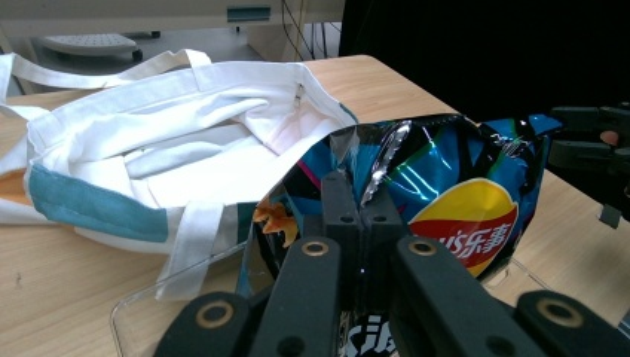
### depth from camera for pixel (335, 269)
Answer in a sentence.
Pixel (335, 269) has a depth from the camera of 6.5cm.

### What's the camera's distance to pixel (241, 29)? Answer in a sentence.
The scene depth at pixel (241, 29) is 223.1cm.

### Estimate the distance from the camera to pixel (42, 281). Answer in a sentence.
Seen from the camera, pixel (42, 281) lies at a depth of 25.8cm.

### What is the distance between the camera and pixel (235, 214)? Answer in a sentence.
In this image, the depth of pixel (235, 214) is roughly 23.0cm.

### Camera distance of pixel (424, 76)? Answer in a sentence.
Pixel (424, 76) has a depth from the camera of 151.2cm.

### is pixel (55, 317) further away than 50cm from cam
no

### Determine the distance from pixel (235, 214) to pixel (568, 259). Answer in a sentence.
The estimated distance from pixel (568, 259) to pixel (235, 214) is 37.6cm.

